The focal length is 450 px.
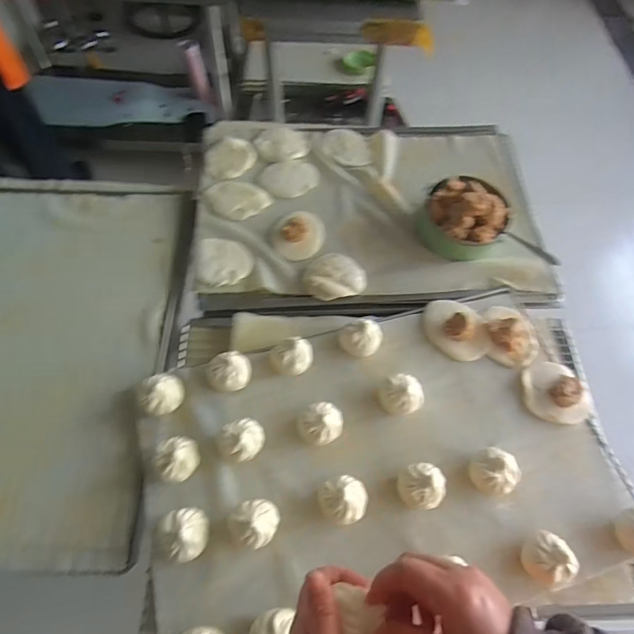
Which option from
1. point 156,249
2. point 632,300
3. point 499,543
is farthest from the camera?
point 632,300

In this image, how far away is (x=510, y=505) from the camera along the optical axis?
0.555 m

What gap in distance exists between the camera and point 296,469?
0.570 metres

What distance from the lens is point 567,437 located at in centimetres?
61.1

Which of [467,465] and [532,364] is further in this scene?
[532,364]

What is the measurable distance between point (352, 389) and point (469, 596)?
0.338 m

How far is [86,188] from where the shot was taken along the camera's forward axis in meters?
0.816

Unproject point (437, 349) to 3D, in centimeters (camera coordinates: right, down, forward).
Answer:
(17.9, 4.8, 66.5)

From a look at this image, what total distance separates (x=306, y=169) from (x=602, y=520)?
0.698m

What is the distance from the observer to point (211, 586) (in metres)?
0.508

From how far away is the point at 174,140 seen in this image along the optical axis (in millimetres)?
1899

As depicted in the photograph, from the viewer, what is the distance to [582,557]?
54.3 cm

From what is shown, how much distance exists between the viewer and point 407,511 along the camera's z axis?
1.804 ft

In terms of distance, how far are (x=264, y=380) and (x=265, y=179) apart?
0.391 meters

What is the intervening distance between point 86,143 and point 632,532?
83.62 inches

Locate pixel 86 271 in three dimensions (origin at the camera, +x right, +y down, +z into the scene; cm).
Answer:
(-36.7, -7.2, 71.2)

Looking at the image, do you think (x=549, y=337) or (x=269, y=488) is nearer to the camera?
(x=269, y=488)

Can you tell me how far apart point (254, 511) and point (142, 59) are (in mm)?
2363

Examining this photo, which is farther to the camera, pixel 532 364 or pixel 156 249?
pixel 156 249

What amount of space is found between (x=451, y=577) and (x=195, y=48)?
1952mm

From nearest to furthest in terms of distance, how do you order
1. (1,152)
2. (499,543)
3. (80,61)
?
(499,543) → (1,152) → (80,61)

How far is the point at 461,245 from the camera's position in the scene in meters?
0.720

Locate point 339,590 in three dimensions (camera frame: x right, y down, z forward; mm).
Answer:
(17, 211, 344)
